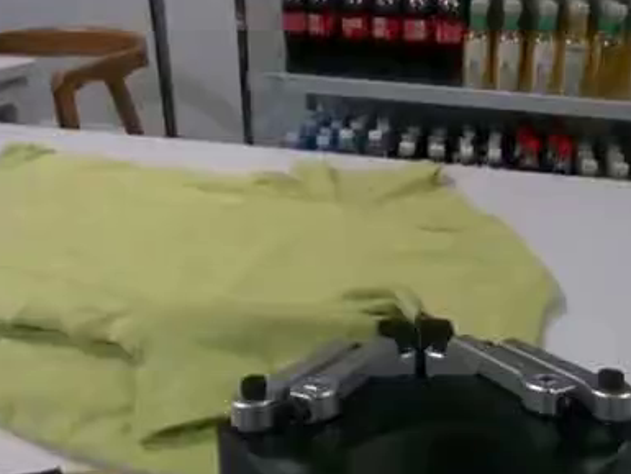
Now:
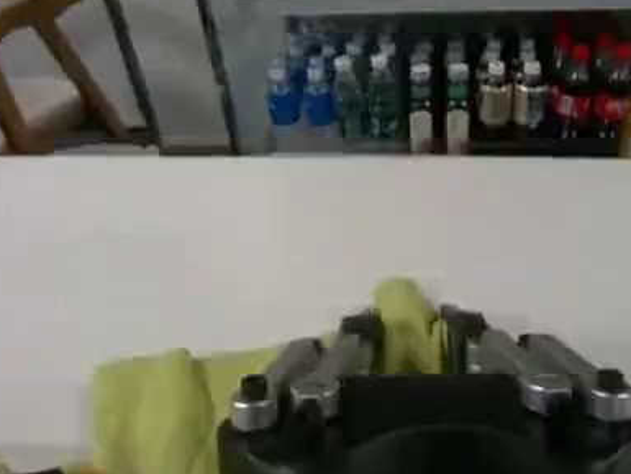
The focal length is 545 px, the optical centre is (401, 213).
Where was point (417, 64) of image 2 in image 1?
[405, 141]
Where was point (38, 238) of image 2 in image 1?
[148, 168]
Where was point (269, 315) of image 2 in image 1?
[272, 203]
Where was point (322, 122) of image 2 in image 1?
hidden
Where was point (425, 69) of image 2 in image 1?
[411, 146]
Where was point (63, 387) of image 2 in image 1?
[168, 216]
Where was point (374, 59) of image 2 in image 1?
[371, 134]
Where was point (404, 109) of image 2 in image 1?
hidden
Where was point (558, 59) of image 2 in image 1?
[516, 149]
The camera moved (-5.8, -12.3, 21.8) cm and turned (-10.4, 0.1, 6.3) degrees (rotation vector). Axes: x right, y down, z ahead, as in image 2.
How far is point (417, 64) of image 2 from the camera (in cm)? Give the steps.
Same point in image 1: (405, 141)
Lens distortion: small
Corrected for the turn = (405, 141) rotated by (10.4, -0.1, -6.3) degrees = (390, 37)
Shift in x = 390 - 417 = -27 px
Pixels from centre = 390 - 401 = -11 px
Depth = (focal length × move right - pixels from centre × move ahead) / shift = (545 × (-5.8) - (-11) × 21.8) / (-27) = (-3161 - (-239.8)) / (-27) = -2921.2 / (-27) = 108.2 cm
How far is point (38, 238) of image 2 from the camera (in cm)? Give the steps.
Same point in image 1: (148, 168)
Lens distortion: small
Corrected for the turn = (148, 168) rotated by (10.4, -0.1, -6.3) degrees = (131, 95)
Shift in y = 95 - 238 = -143 px
Pixels from centre = 95 - 213 = -118 px
Depth = (focal length × move down - pixels from centre × move ahead) / shift = (545 × (-12.3) - (-118) × 21.8) / (-143) = (-6703.5 - (-2572.4)) / (-143) = -4131.1 / (-143) = 28.9 cm
